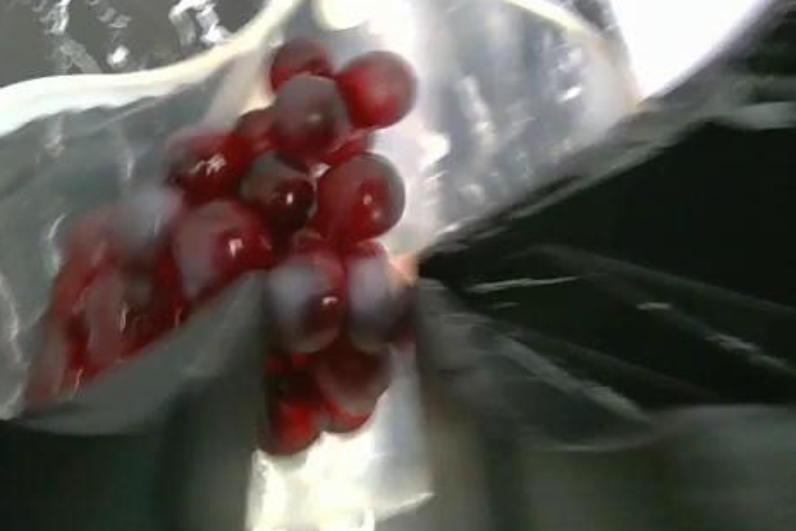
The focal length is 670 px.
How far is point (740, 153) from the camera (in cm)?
9.3
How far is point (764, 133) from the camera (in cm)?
8.9
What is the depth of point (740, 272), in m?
0.102
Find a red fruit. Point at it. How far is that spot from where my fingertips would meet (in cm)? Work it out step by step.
Where the fingertips would meet: at (341, 297), depth ≈ 14.9 cm
Red fruit: at (360, 195), depth ≈ 14.6 cm
Forward = object depth − fingertip depth = 14.6 − 14.9 = -0.3 cm
Right of the fingertips ≈ 0.4 cm
Down from the fingertips ≈ -2.3 cm
Distance = √(forward² + right² + down²) = √((-0.3)² + 0.4² + (-2.3)²) = 2.4 cm
